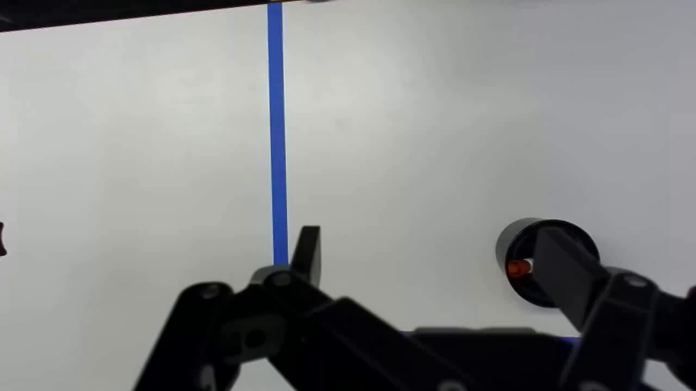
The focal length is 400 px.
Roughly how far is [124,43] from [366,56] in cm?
40.3

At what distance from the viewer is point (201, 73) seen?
2.074 ft

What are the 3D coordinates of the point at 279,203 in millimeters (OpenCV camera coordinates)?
(-109, 9, 616)

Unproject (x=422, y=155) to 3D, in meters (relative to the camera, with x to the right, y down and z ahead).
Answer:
(0.104, -0.061, 0.574)

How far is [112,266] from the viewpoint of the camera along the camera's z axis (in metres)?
0.67

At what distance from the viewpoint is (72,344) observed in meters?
0.69

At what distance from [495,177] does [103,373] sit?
2.353 ft

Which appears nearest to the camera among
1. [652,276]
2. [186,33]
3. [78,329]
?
[652,276]

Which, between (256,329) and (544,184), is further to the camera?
(544,184)

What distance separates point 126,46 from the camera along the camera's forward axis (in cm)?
65.5

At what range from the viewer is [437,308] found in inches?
22.70

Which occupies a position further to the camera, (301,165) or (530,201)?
(301,165)

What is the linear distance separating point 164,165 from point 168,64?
0.534 ft

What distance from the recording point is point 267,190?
61.9 cm

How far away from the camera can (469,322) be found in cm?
56.9

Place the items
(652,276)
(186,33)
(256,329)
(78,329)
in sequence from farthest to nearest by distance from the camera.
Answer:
(78,329)
(186,33)
(652,276)
(256,329)

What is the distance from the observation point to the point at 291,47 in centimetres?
60.5

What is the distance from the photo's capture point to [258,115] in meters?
0.62

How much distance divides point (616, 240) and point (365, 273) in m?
0.34

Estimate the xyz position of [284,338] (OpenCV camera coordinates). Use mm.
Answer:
(-19, 41, 116)

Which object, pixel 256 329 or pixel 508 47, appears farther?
pixel 508 47

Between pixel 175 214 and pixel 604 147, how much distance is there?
0.64m

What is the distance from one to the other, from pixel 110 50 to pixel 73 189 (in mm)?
243
